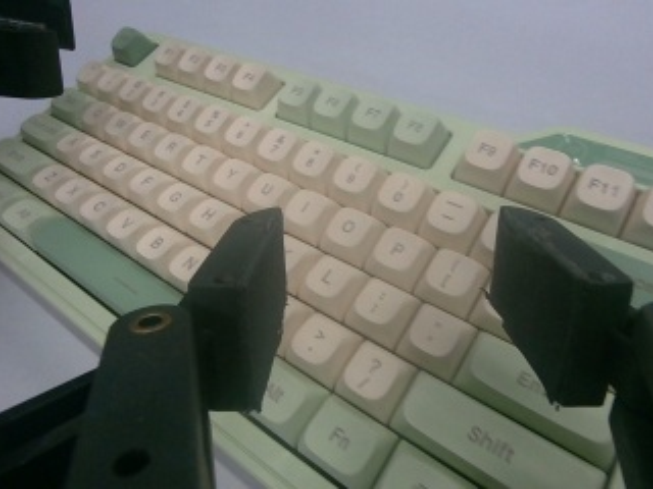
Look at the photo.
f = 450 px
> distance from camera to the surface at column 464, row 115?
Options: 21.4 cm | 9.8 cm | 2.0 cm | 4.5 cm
21.4 cm
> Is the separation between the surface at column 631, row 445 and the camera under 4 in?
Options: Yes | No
Yes
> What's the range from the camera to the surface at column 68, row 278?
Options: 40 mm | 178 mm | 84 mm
178 mm
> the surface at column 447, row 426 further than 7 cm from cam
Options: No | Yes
Yes
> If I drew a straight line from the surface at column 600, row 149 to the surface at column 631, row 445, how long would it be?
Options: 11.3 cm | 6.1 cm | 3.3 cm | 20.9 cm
11.3 cm
